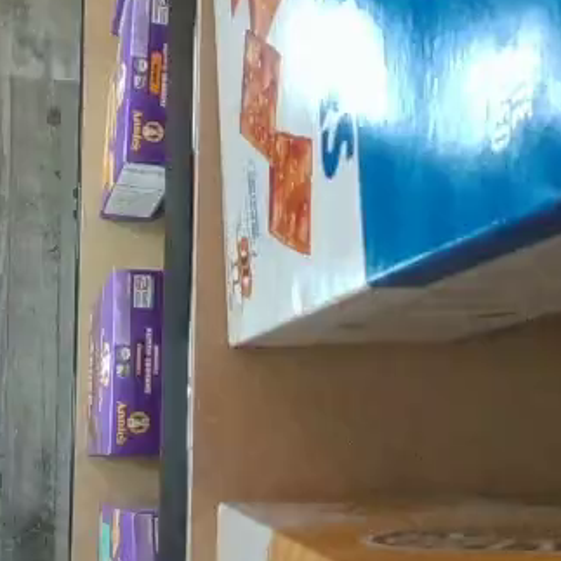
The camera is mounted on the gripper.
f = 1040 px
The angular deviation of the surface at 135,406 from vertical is 89°.
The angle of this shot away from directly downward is 18°.
